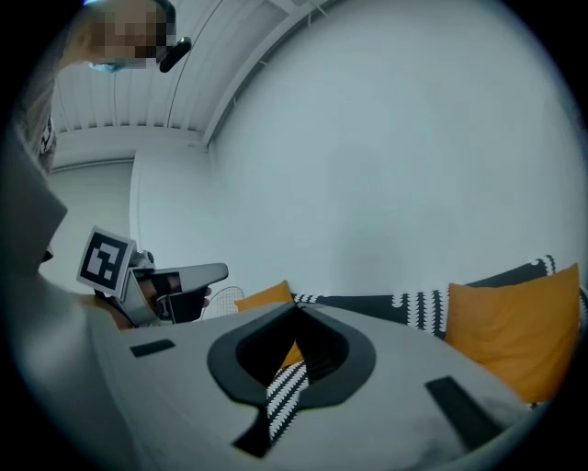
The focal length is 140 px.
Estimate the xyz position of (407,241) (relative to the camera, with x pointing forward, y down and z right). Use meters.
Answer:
(0.474, 0.028, 0.457)

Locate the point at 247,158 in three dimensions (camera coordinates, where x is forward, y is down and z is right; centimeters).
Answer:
(111.1, -67.5, -42.3)

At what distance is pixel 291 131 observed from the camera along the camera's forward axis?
30.30 inches

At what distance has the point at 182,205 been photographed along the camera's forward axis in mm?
1351

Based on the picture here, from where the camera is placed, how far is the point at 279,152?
2.820 ft

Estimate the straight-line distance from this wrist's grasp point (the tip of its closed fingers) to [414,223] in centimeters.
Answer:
59.6

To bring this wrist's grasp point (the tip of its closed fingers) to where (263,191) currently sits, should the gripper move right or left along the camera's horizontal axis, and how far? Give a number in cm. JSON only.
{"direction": "left", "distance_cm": 23.5}

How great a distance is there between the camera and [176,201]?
131.3 cm

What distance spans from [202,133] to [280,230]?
6.722 feet

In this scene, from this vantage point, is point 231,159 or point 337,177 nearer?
point 337,177

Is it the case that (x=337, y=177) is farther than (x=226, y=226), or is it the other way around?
(x=226, y=226)

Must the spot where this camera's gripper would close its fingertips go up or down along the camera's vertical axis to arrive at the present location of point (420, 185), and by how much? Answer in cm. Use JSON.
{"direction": "up", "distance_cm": 24.3}

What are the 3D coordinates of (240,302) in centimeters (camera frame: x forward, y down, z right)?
(84.2, 45.4, -36.8)

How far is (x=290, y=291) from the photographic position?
3.181ft

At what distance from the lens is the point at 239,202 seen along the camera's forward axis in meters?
1.262

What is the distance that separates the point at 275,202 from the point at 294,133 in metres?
0.471

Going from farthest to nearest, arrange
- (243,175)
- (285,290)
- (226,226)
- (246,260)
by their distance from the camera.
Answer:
1. (226,226)
2. (246,260)
3. (243,175)
4. (285,290)

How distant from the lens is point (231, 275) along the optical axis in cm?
152.0

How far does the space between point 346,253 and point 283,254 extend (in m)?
0.451

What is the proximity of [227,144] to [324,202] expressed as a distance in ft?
4.767

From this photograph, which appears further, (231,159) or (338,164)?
(231,159)

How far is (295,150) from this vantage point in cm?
77.6

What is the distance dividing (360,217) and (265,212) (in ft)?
2.214

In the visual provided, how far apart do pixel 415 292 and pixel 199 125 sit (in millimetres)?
2780

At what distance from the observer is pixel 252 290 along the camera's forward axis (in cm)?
132.3

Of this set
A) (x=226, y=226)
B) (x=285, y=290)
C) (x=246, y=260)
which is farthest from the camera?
(x=226, y=226)

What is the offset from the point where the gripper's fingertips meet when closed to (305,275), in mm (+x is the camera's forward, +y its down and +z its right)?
(750, 207, 73)
